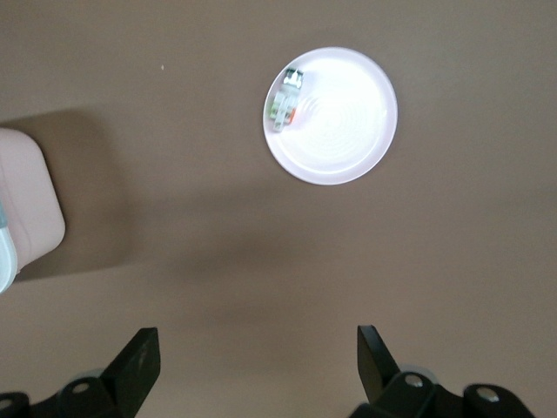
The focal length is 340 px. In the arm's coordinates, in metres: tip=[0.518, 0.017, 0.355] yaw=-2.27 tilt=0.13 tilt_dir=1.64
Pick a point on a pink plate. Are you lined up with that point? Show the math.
Pink plate: pixel (344, 131)
Where the gripper would land: (293, 200)
Offset right in the picture ≈ 0.074 m
Offset up in the picture ≈ 0.104 m
Picture right, in the arm's axes = (cos(yaw), sin(yaw)) = (cos(-2.27), sin(-2.27)) = (-0.644, -0.765)
Picture up, in the arm's axes = (-sin(yaw), cos(yaw)) = (0.765, -0.644)
Move = offset right × picture right + offset up × picture up = 0.074 × (-0.644, -0.765) + 0.104 × (0.765, -0.644) = (0.032, -0.124) m
New position = tip + move = (0.518, 0.017) + (0.032, -0.124) = (0.550, -0.107) m
Length of the move = √(0.032² + (-0.124)²) = 0.128 m
Lined up (within 0.02 m)? 0.128 ≥ 0.02, so no
